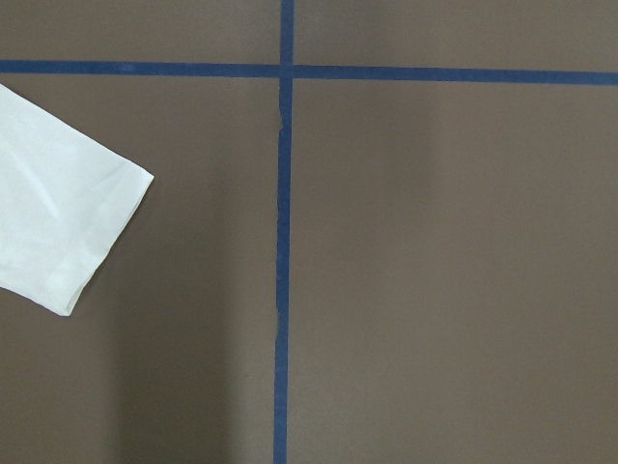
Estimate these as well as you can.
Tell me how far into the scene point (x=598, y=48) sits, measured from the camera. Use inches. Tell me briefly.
In this image, the depth of point (x=598, y=48) is roughly 13.7 inches.
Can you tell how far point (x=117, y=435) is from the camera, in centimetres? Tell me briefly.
The depth of point (x=117, y=435) is 33.9 centimetres.
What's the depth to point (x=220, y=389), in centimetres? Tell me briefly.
Point (x=220, y=389) appears at a camera distance of 34.1 centimetres.
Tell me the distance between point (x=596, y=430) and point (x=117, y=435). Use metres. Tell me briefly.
Measured in 3D, the distance from point (x=596, y=430) to point (x=117, y=435) is 0.372 metres.
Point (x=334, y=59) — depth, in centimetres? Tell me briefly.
Relative to the camera, point (x=334, y=59) sits at a depth of 34.2 centimetres.
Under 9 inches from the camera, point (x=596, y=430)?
no
